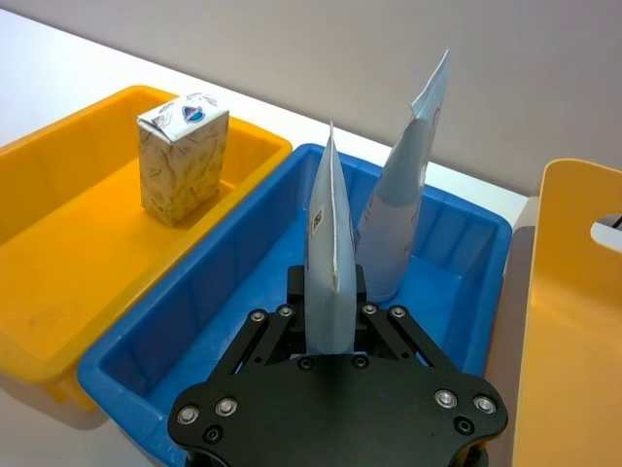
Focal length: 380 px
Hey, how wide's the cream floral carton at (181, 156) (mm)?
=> Around 63 mm, I'd say.
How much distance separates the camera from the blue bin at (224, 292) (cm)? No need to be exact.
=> Maybe 26 cm.
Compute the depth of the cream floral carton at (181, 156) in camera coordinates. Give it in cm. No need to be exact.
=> Somewhere near 26 cm.
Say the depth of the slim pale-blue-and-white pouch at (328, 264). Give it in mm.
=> Roughly 135 mm from the viewpoint.
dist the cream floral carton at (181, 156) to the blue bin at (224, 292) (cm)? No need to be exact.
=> I'd say 10 cm.
